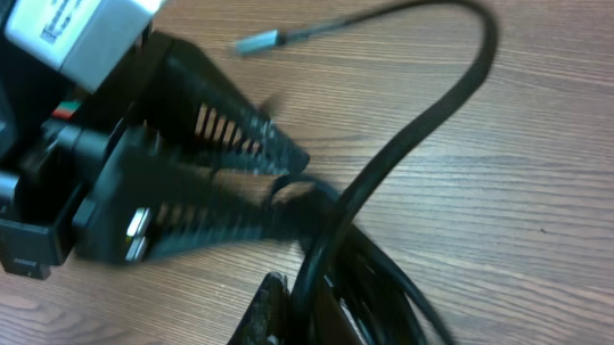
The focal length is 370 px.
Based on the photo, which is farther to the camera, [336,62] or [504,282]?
[336,62]

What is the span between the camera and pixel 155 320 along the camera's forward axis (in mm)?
450

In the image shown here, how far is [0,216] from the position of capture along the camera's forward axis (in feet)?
0.39

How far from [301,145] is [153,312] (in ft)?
0.89

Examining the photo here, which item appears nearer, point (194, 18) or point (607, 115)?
point (607, 115)

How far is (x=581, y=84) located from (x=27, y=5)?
0.48 metres

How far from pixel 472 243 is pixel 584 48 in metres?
0.25

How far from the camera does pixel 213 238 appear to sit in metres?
0.16

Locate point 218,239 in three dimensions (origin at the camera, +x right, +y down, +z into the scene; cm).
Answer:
(-3.7, 2.8, 15.7)

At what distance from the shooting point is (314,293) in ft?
0.27

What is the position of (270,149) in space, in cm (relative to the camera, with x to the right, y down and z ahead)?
(-1.8, -1.1, 17.8)

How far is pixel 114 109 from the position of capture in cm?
12.8

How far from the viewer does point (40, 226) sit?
0.12 metres

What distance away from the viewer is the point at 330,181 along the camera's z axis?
1.420 feet

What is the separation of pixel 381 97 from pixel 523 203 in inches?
7.51

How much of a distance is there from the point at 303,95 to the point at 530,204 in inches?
11.01

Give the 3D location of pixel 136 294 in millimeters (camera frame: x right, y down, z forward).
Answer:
(-212, 151, 460)

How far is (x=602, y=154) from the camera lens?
379mm

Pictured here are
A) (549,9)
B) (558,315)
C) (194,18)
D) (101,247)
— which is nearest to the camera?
(101,247)

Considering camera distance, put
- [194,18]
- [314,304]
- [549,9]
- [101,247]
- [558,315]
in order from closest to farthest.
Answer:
[314,304] → [101,247] → [558,315] → [549,9] → [194,18]

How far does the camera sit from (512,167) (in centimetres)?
39.5

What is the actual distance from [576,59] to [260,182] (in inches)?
14.99
